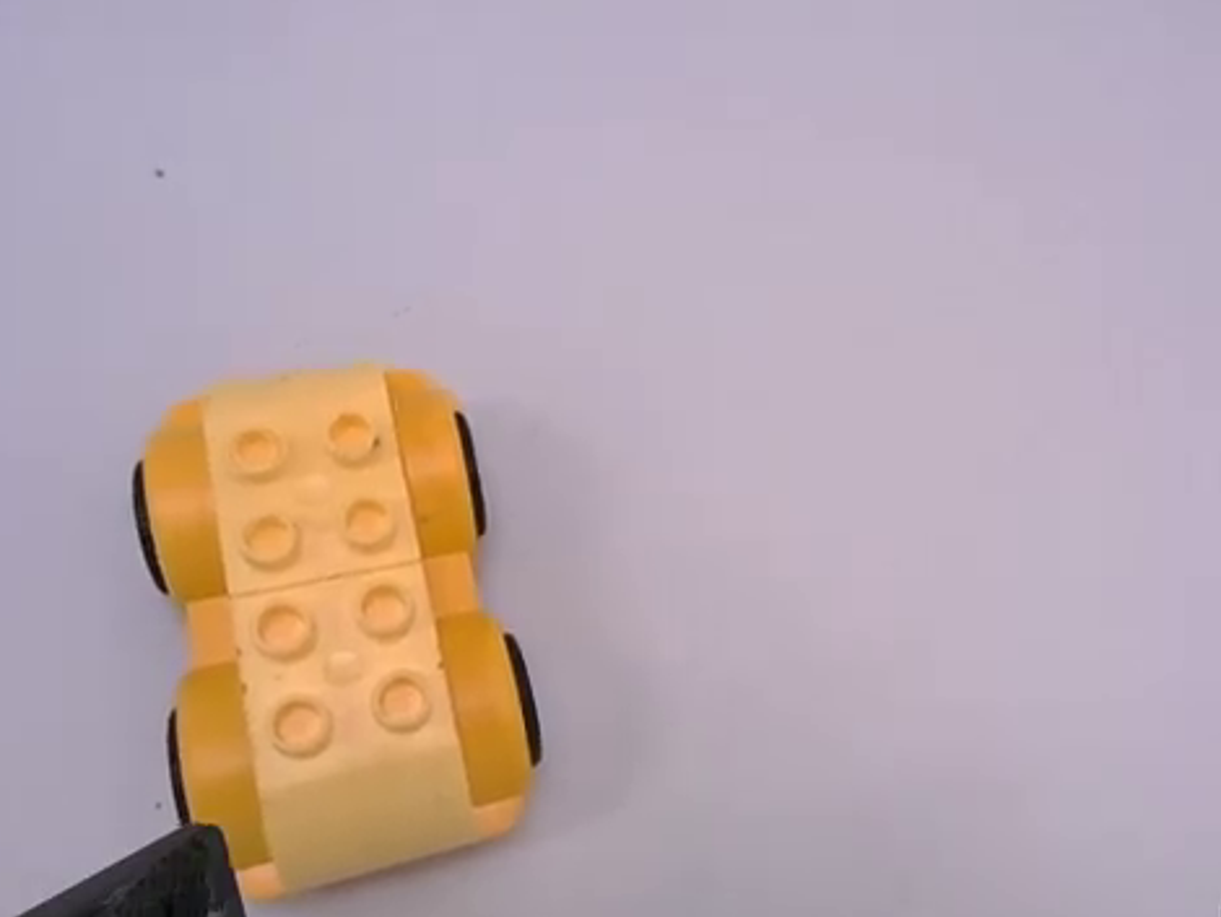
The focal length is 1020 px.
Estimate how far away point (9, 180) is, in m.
0.222
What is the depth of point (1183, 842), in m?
0.236
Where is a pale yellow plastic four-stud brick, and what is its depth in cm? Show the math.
Position in the image: (354, 715)
Edges: (264, 379), (384, 866)
Size in pixels = sqrt((384 - 264)**2 + (866 - 379)**2) = 502 px
True size ~ 8.7 cm
Depth = focal length * true size / size in pixels = 1020 * 8.7 / 502 = 17.7 cm
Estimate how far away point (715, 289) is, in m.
0.257
